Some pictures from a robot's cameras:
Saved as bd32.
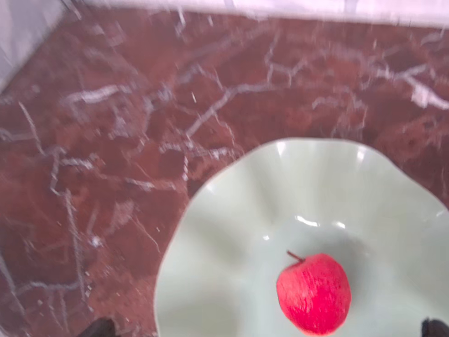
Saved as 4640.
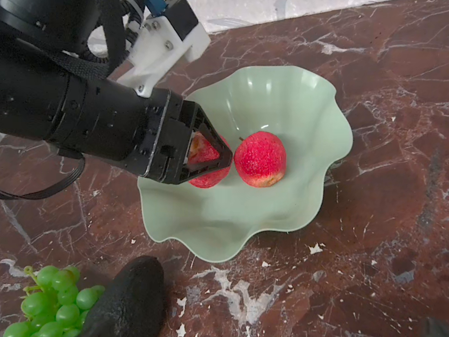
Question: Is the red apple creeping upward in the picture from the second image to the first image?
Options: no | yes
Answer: no

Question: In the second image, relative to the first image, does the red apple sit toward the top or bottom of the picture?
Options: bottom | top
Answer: top

